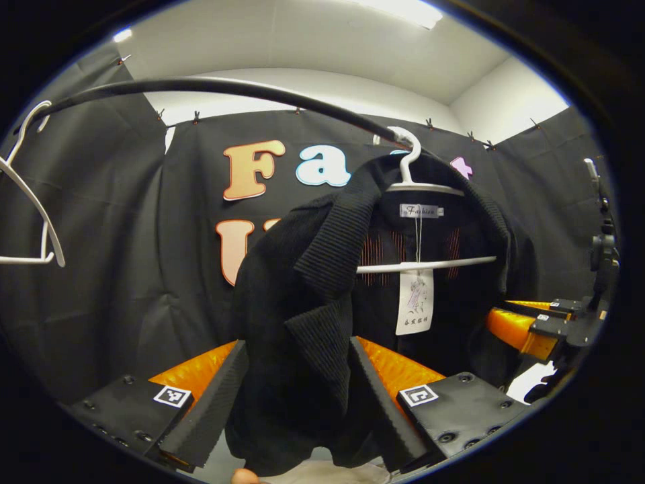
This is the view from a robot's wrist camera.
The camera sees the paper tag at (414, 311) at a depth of 0.219 m.
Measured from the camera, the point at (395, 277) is 0.223 m away.
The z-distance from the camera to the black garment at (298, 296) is 0.194 m.
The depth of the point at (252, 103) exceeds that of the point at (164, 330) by 0.306 m.
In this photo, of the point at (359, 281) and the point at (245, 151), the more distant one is the point at (245, 151).
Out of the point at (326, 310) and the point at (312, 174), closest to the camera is the point at (326, 310).
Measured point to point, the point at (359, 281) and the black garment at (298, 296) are 0.068 m apart.
